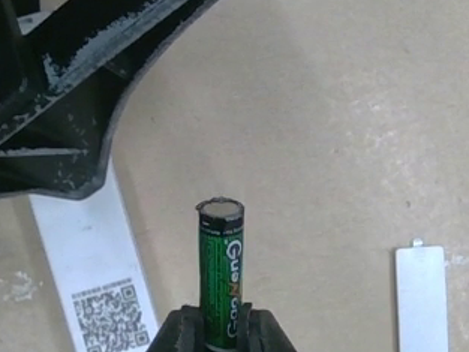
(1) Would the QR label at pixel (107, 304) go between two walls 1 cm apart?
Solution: No
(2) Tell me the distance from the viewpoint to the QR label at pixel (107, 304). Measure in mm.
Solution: About 266 mm
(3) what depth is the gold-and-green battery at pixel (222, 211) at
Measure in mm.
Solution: About 133 mm
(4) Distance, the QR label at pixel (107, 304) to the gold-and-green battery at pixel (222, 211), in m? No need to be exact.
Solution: About 0.15 m
